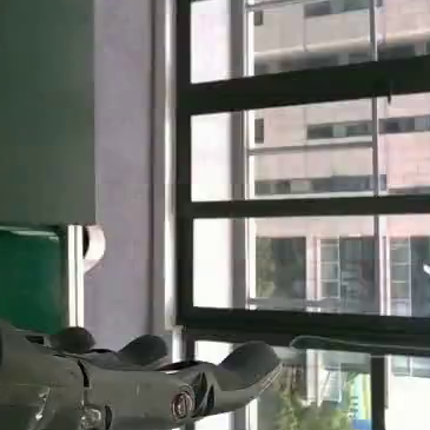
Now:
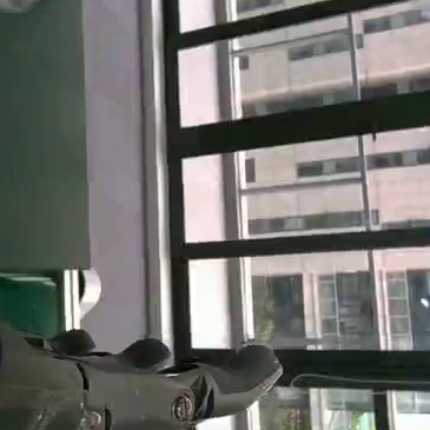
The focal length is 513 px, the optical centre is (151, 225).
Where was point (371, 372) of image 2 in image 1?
[370, 337]
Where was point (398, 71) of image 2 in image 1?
[418, 32]
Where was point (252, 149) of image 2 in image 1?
[262, 108]
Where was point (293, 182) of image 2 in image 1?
[303, 143]
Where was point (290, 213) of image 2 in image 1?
[297, 175]
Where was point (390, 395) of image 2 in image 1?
[386, 359]
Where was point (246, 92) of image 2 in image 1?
[260, 49]
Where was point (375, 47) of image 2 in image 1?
[395, 6]
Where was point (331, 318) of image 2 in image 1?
[333, 281]
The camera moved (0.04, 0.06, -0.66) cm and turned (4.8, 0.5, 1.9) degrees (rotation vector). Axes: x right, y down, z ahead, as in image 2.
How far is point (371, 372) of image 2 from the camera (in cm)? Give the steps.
In image 1: (370, 337)
Lens distortion: small
Corrected for the turn = (370, 337) rotated by (-4.8, -0.5, -1.9) degrees = (374, 375)
Shift in x = 374 - 371 = 3 px, too small to triangulate
Estimated depth ≈ 217.5 cm
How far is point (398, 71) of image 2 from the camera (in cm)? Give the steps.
In image 1: (418, 32)
Lens distortion: small
Corrected for the turn = (418, 32) rotated by (-4.8, -0.5, -1.9) degrees = (399, 72)
Shift in x = 399 - 398 = 1 px, too small to triangulate
Estimated depth ≈ 226.6 cm
